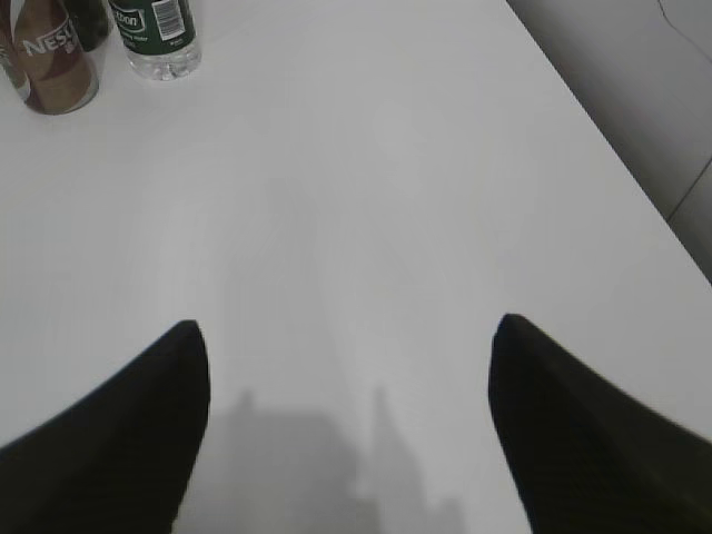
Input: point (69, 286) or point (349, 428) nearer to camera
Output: Point (349, 428) sits closer.
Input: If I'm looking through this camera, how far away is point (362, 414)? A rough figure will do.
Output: Close to 30 centimeters.
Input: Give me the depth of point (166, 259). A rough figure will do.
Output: It's 35 centimeters away.
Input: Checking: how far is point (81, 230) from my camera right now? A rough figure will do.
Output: Depth: 37 centimeters.
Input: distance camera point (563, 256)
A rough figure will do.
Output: That's 36 centimeters.
